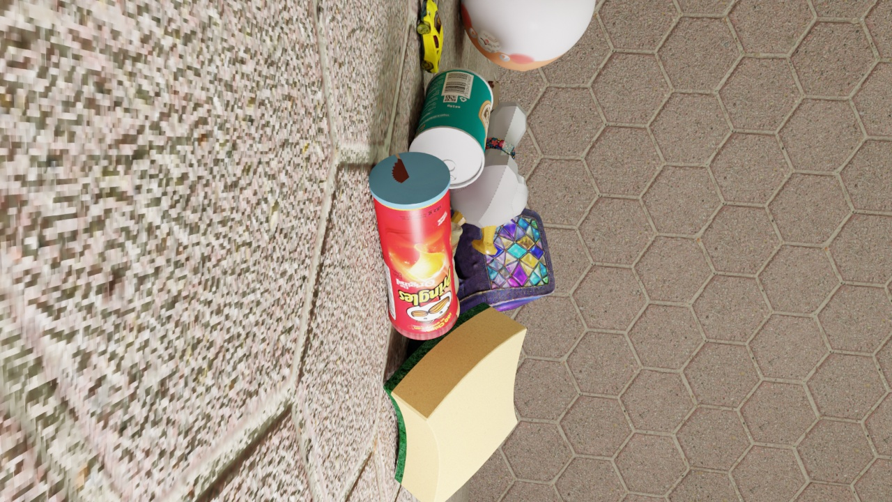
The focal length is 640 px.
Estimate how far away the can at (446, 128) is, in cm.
88.2
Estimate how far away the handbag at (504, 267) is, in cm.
124.1
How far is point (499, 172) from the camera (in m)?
1.014
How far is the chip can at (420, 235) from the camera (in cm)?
70.3
